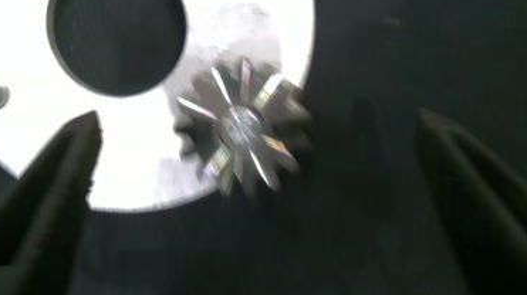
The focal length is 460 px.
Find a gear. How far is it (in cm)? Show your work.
Position in the image: (245, 118)
Edges: (194, 87), (297, 170)
Apparent size = √((297 − 194)² + (170 − 87)²) = 132 px
True size ≈ 4.4 cm
Depth = focal length × true size ÷ apparent size = 460 × 4.4 ÷ 132 = 15.3 cm
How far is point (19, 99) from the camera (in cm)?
17.0
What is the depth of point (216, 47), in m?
0.16
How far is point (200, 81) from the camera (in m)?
0.15
